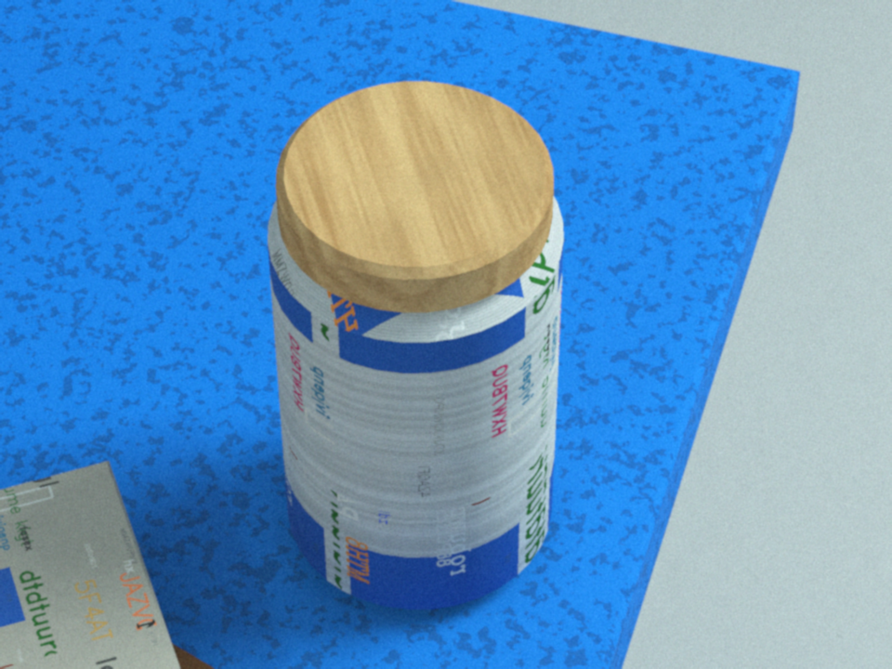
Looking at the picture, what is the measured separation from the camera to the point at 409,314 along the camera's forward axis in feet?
2.018

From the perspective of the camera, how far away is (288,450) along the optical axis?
68.0 centimetres

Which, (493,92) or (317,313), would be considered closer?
(317,313)

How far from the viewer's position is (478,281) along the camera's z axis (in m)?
0.609

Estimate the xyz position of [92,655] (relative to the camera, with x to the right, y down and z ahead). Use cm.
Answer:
(-8.5, 7.7, 65.4)

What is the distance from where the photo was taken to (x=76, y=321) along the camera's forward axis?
766 millimetres

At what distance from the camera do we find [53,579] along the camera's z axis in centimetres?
66.9

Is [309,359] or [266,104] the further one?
[266,104]

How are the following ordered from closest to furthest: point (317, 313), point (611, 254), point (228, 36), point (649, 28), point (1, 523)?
point (317, 313) < point (1, 523) < point (611, 254) < point (228, 36) < point (649, 28)

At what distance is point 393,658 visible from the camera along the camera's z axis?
69.0cm

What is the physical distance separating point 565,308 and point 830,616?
0.703 metres

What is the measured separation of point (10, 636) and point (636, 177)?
0.248 meters

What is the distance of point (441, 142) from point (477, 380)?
0.056 metres

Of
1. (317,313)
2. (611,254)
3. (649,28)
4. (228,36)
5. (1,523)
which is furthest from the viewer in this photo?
(649,28)

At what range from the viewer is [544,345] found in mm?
643

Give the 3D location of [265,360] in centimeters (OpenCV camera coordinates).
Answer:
(-5.0, 0.7, 75.6)

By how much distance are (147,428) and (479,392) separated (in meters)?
0.139

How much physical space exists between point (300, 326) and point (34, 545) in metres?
0.098

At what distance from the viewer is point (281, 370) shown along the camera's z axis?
659 mm

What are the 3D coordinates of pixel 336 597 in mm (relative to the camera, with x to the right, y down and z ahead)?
(-28, 68, 702)

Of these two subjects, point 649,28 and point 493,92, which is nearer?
point 493,92

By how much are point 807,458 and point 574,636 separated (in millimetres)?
826

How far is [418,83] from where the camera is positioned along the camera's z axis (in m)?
0.643
